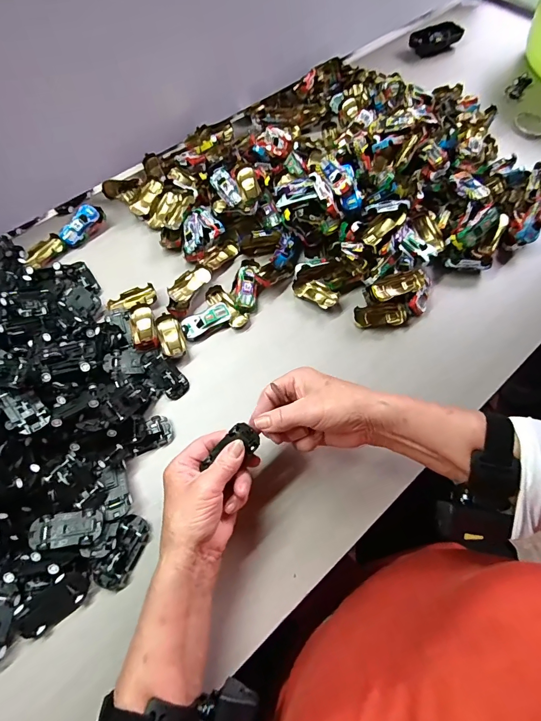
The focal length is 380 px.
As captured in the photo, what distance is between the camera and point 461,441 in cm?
31.8

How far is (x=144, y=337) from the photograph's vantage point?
46.6 centimetres

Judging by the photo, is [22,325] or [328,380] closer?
[328,380]

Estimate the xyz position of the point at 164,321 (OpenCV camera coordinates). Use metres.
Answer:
(-0.135, -0.050, 0.483)

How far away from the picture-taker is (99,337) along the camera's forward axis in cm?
44.0

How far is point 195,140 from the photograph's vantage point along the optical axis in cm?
59.5

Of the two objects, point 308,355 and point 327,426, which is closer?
point 327,426

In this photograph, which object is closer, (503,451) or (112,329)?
(503,451)

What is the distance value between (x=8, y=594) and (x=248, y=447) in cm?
25.4

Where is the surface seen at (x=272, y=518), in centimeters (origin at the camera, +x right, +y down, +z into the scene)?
(0.2, 16.2, 38.8)

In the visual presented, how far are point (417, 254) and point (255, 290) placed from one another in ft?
0.701

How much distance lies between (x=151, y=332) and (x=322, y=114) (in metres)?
0.484

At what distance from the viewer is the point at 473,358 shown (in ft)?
1.544

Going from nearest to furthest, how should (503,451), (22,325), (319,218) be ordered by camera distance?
(503,451)
(22,325)
(319,218)

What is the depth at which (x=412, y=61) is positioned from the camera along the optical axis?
0.743m

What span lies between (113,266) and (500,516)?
0.524 metres

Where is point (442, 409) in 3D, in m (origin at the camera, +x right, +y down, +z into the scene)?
(0.151, 0.043, 0.335)

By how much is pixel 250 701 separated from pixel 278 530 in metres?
0.131

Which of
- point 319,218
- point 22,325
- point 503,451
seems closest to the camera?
point 503,451

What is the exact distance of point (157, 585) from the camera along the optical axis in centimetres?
30.0

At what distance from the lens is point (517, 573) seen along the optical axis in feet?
0.759

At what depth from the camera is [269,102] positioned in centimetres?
67.1

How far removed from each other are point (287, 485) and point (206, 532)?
114 mm
